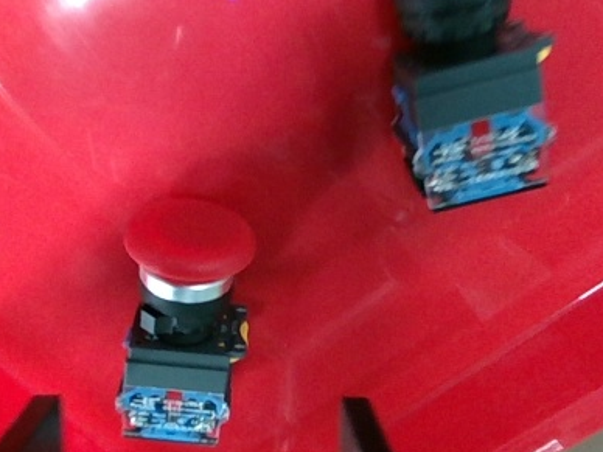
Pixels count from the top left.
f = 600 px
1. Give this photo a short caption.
Push-button switches on glossy red
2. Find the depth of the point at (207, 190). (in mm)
187 mm.
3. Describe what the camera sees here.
Two push-button switches with black bodies and clear-covered blue bases lie on a shiny red surface. One has a red mushroom-shaped cap, while the top of the other is cut off by the edge of the photo. Two blurry dark shapes, probably gripper fingertips, show at the bottom.
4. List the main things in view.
two push-button switches, a glossy red surface, dark gripper tips
